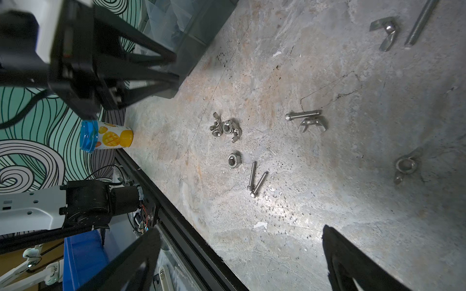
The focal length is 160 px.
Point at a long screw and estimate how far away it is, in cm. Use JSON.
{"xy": [250, 187], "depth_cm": 21.5}
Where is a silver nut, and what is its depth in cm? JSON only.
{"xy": [233, 158], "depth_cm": 24.1}
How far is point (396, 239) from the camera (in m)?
0.129
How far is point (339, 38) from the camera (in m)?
0.163
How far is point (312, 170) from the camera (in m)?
0.173
